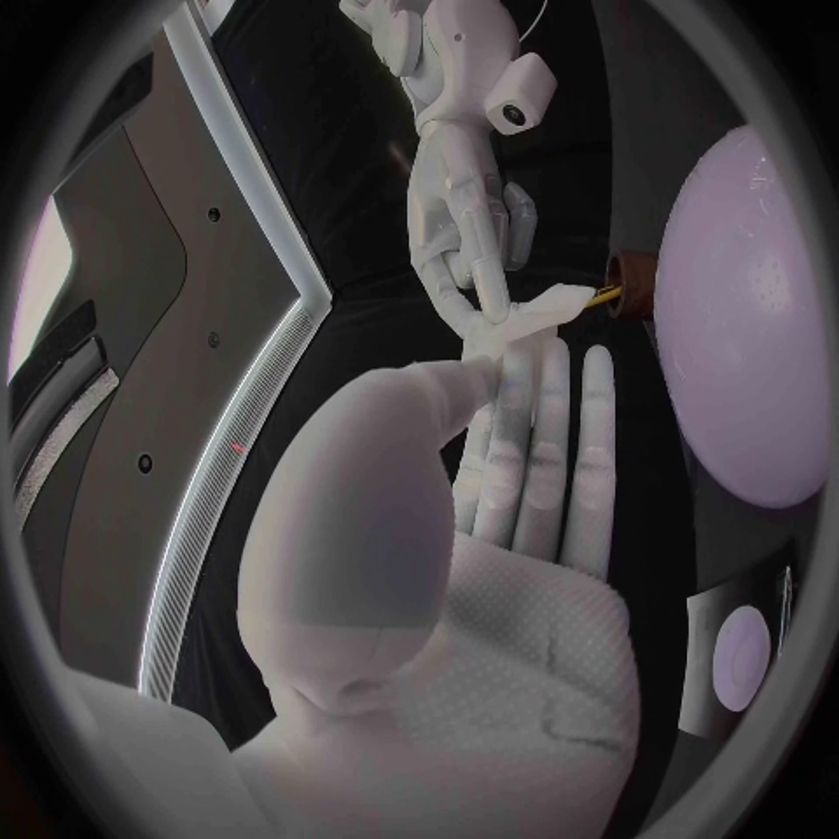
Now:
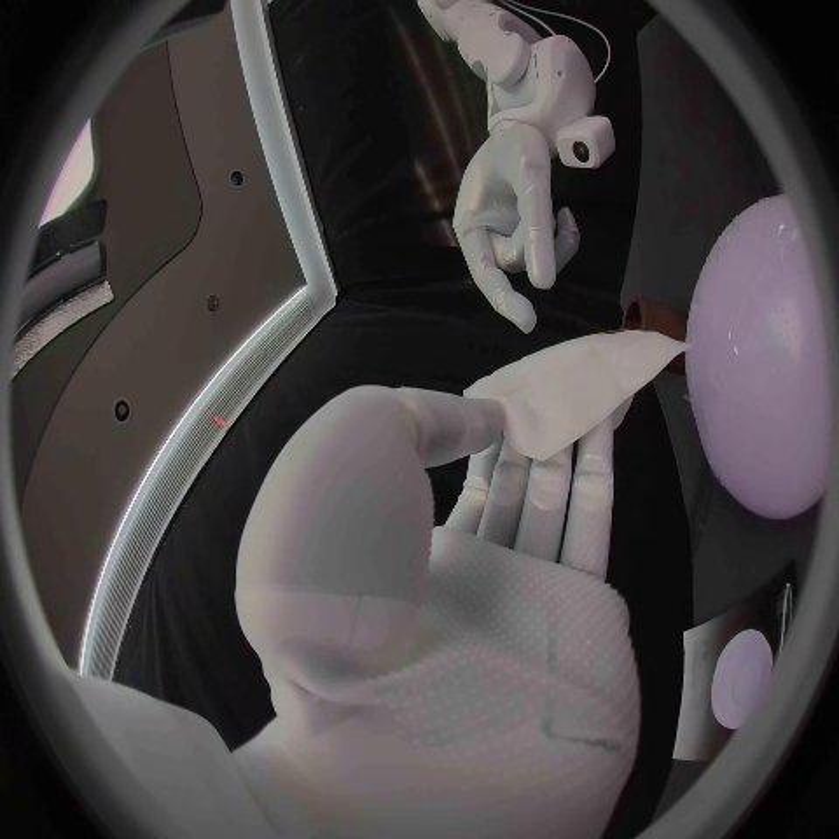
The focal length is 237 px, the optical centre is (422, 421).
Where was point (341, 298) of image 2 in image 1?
[336, 300]
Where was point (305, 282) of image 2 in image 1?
[298, 294]
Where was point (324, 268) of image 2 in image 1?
[315, 276]
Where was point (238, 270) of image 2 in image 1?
[232, 301]
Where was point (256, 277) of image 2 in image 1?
[250, 303]
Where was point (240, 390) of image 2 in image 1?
[253, 414]
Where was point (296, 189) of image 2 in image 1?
[274, 207]
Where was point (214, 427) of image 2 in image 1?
[234, 454]
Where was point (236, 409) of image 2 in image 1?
[253, 432]
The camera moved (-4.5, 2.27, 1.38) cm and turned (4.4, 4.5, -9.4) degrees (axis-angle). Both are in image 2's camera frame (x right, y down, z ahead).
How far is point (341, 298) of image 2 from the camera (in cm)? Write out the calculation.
Same point in image 1: (336, 300)
Lens distortion: too large to triangulate
Depth by eye ~ 144.3 cm
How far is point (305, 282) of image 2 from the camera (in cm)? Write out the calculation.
Same point in image 1: (298, 294)
Lens distortion: too large to triangulate
Depth by eye ~ 123.5 cm
